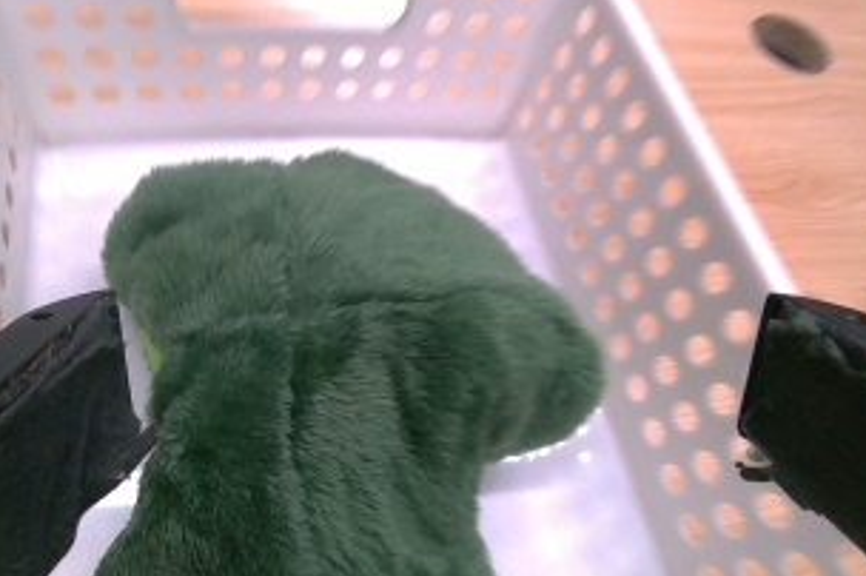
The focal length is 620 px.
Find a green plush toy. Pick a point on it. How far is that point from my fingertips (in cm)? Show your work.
Where the fingertips would meet: at (423, 343), depth ~ 11.4 cm
Green plush toy: at (337, 389), depth ~ 13.6 cm
Ahead = object depth - fingertip depth = 13.6 - 11.4 = 2.2 cm
Right of the fingertips ~ -1.7 cm
Down from the fingertips ~ 1.1 cm
Straight-line distance = sqrt(ahead**2 + right**2 + down**2) = sqrt(2.2**2 + (-1.7)**2 + 1.1**2) = 3.0 cm
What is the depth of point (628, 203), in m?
0.20
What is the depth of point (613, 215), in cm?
21.0
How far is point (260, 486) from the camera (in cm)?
12.4
